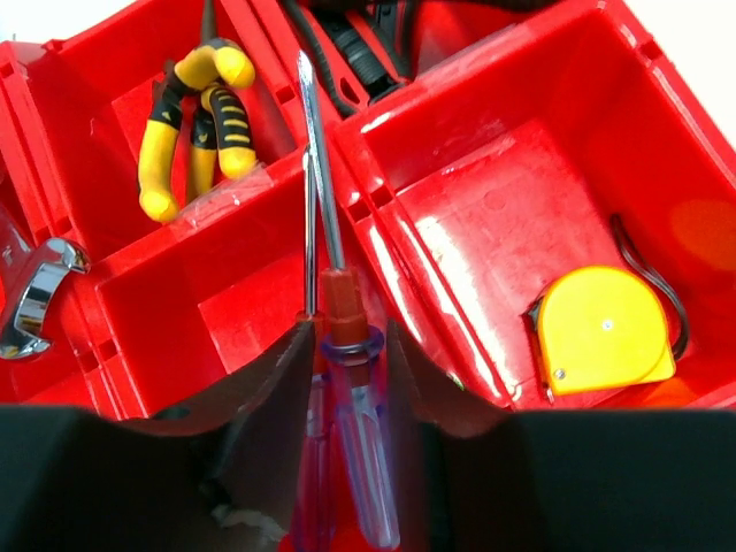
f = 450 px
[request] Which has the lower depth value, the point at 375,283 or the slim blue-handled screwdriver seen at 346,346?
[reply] The slim blue-handled screwdriver seen at 346,346.
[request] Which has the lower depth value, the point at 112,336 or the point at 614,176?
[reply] The point at 112,336.
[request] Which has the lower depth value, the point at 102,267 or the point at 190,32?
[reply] The point at 102,267.
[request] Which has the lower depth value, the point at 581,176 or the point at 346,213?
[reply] The point at 346,213.
